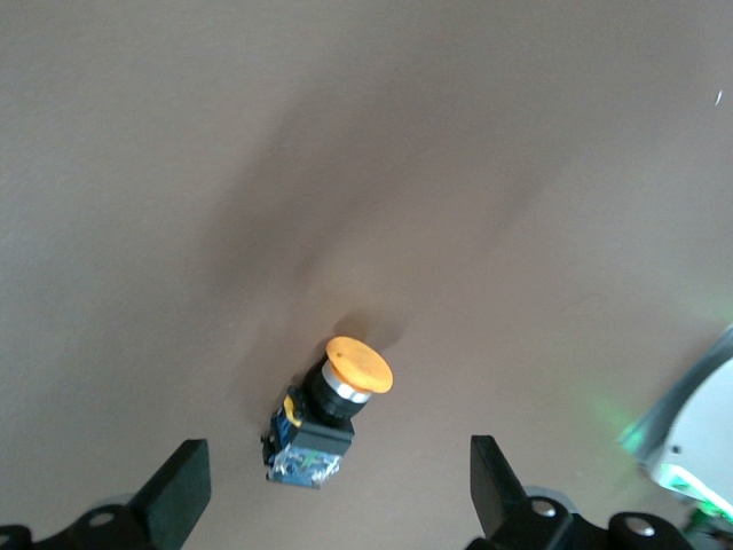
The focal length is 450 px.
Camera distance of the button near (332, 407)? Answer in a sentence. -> From where the picture was taken, the button near (332, 407) is about 8.5 in away.
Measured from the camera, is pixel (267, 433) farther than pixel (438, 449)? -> no
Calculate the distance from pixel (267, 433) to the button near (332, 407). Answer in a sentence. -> The direct distance between pixel (267, 433) and the button near (332, 407) works out to 2.0 in.
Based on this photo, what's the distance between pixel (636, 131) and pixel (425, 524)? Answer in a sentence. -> Between pixel (636, 131) and pixel (425, 524), the distance is 11.8 in.
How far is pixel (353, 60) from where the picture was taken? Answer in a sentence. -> The depth of pixel (353, 60) is 7.3 in.
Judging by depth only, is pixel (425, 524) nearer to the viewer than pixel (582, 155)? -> no
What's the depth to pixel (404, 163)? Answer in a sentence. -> The scene depth at pixel (404, 163) is 8.3 in.
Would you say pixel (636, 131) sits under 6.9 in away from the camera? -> no
